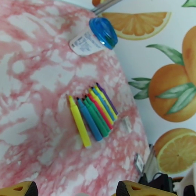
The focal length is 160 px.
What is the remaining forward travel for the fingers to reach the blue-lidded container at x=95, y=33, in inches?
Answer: 12.5 inches
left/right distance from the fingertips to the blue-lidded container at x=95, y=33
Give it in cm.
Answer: 4.2 centimeters to the right
